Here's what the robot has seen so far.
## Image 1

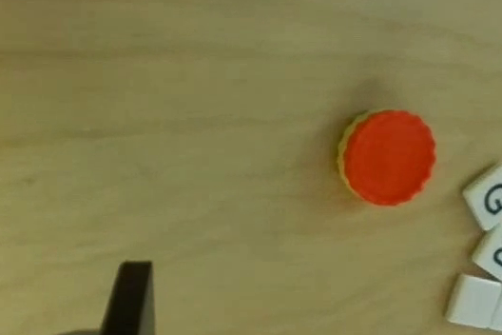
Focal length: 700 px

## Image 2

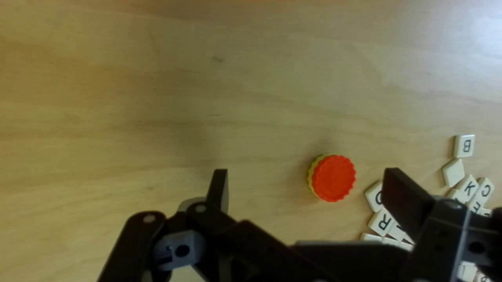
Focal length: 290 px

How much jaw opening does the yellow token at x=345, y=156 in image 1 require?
3.4 centimetres.
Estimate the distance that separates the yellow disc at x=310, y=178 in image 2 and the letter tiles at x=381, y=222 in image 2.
7.8 centimetres.
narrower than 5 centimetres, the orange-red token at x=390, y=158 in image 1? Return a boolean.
True
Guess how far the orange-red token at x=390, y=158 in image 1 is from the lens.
22.9 centimetres.
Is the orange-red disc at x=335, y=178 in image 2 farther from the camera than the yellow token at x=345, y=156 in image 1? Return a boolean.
False
